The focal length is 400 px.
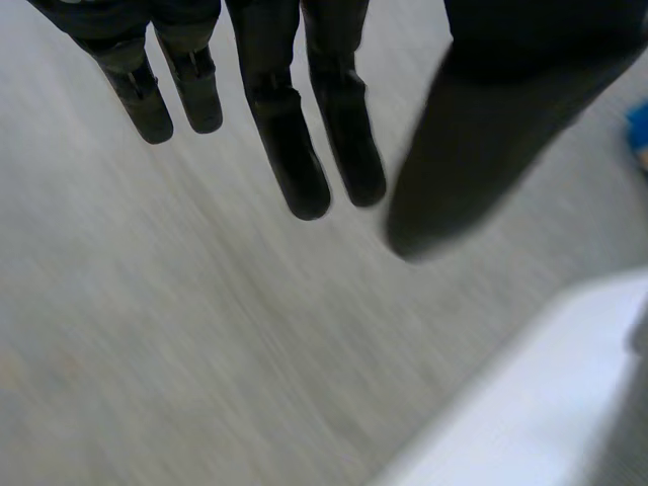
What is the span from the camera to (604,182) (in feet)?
3.56

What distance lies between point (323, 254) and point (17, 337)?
456 mm

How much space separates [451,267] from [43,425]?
0.71 metres

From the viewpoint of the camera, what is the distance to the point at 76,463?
19.43 inches

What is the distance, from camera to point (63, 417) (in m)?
0.50

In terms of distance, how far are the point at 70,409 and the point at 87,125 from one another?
0.43m

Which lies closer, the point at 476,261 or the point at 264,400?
the point at 264,400

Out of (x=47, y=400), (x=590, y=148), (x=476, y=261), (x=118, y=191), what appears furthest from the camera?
(x=590, y=148)

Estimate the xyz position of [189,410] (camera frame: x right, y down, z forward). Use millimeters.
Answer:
(-190, 231, 557)

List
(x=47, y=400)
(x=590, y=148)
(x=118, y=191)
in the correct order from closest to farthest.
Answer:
(x=47, y=400) < (x=118, y=191) < (x=590, y=148)

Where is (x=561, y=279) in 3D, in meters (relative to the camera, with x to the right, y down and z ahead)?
(0.542, 0.077, 0.906)

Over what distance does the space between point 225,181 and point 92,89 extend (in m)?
0.26

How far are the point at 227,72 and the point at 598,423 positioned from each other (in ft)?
2.67

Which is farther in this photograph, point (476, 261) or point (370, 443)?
point (476, 261)

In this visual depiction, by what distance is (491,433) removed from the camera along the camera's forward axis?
592 millimetres

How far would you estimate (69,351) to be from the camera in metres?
0.53

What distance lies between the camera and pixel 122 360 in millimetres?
547

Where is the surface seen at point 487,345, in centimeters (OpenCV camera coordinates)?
(31.8, 19.4, 77.4)

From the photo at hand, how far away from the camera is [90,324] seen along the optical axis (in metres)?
0.55

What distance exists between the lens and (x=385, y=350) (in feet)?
2.27

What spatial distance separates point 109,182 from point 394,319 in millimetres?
527

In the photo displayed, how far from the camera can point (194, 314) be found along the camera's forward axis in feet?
1.97

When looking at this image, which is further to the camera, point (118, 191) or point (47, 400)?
point (118, 191)
